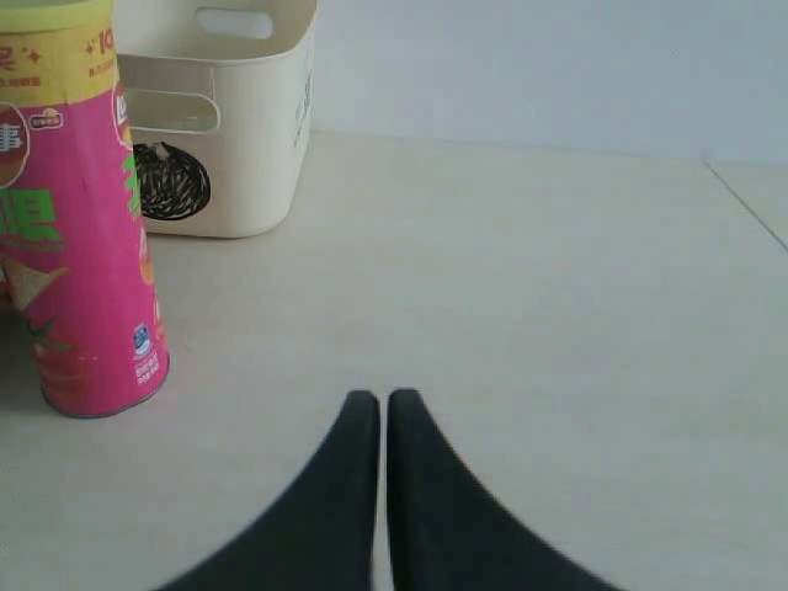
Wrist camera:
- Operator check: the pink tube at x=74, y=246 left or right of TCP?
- Left.
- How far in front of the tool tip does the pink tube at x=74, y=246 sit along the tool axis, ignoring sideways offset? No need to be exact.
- 0.15 m.
